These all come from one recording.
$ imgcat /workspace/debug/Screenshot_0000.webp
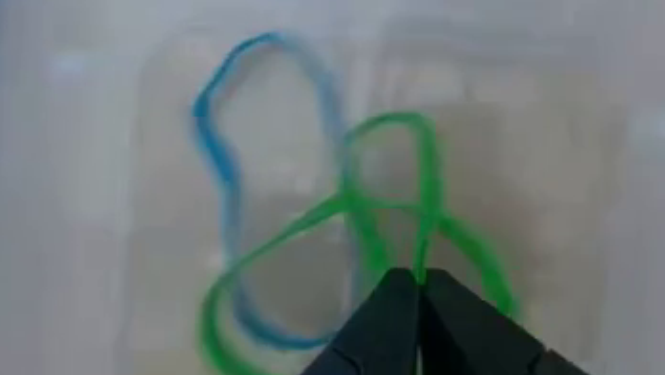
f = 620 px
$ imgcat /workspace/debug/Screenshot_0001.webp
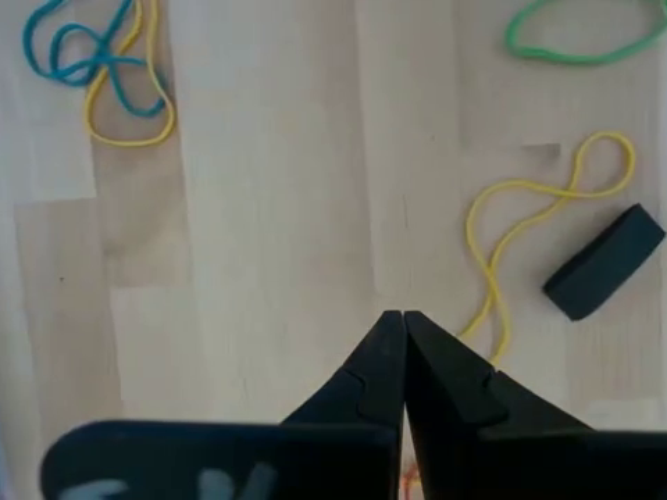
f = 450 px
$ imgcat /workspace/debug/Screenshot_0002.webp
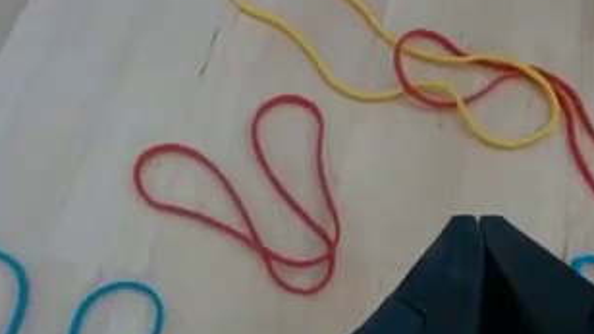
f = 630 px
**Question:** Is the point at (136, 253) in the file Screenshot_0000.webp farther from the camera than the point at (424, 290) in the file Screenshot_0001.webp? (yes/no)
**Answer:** No

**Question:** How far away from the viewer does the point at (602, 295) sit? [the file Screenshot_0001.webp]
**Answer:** 19.9 cm

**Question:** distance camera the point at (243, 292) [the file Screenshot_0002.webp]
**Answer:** 23.4 cm

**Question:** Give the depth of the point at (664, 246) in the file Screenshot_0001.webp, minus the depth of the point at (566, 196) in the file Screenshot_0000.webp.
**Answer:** 7.9 cm

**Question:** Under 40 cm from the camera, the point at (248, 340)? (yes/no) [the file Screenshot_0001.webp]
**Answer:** Yes

